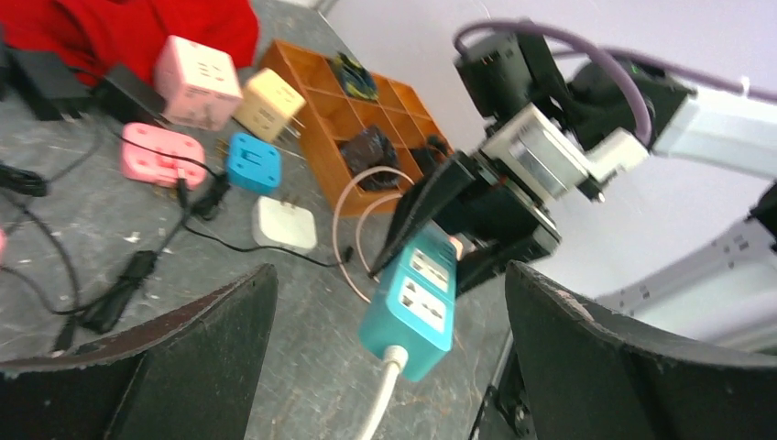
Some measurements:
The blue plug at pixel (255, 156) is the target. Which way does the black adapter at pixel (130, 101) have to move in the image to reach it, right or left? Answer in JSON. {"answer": "right"}
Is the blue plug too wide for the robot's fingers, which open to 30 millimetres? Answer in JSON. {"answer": true}
